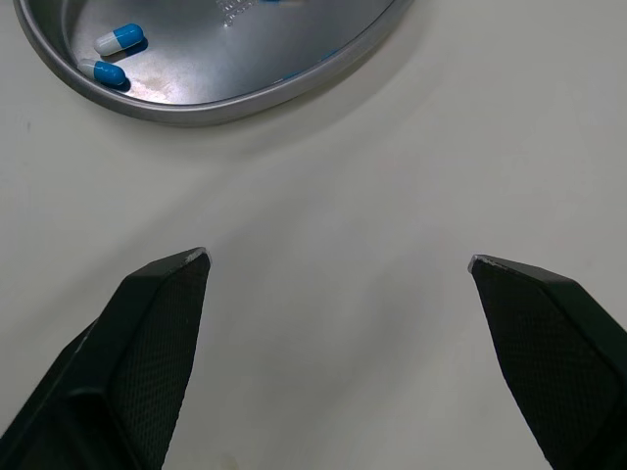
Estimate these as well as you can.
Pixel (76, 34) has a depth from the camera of 161 millimetres.
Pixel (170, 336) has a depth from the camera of 73 millimetres.
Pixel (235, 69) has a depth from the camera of 165 millimetres.
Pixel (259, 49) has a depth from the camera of 169 millimetres.
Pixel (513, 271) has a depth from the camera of 82 millimetres.
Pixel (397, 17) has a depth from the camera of 159 millimetres.
